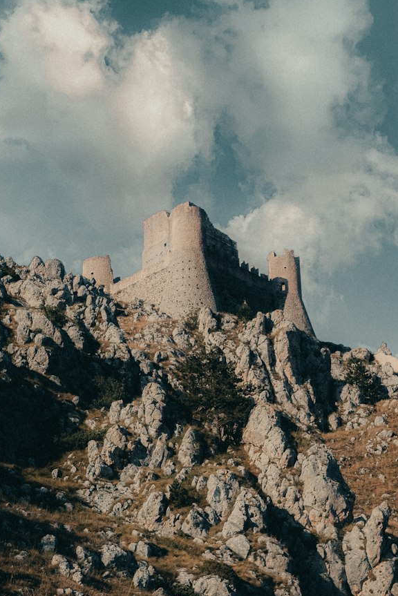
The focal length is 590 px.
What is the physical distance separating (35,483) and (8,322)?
1874cm

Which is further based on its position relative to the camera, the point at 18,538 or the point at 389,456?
the point at 389,456

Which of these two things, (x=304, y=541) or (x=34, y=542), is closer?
(x=34, y=542)

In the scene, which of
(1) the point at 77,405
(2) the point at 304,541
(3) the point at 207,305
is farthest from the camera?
(3) the point at 207,305

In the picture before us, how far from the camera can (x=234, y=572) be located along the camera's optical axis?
96.8 feet

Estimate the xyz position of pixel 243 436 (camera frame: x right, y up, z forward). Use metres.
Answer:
(3.24, -10.09, 44.10)

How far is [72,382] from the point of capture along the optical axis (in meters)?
47.5

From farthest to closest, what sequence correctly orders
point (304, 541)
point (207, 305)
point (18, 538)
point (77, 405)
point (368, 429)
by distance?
point (207, 305), point (368, 429), point (77, 405), point (304, 541), point (18, 538)

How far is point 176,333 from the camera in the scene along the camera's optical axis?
2513 inches

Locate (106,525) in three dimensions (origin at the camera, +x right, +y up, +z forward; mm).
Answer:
(-5026, -12231, 33010)

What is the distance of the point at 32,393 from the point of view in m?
43.4

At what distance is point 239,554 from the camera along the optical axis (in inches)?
1236

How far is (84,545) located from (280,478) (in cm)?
1308

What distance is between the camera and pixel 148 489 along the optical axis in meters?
37.1

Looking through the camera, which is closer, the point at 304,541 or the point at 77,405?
the point at 304,541

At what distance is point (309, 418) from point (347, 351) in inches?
883

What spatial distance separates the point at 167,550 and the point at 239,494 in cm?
524

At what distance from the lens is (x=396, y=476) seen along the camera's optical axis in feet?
147

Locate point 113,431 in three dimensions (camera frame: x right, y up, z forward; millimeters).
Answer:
(-5878, -9109, 41391)

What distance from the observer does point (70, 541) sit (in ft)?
97.8

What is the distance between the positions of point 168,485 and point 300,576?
9393mm

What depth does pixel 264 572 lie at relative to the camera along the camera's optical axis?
30387 mm

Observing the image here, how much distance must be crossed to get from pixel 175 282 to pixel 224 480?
4437cm
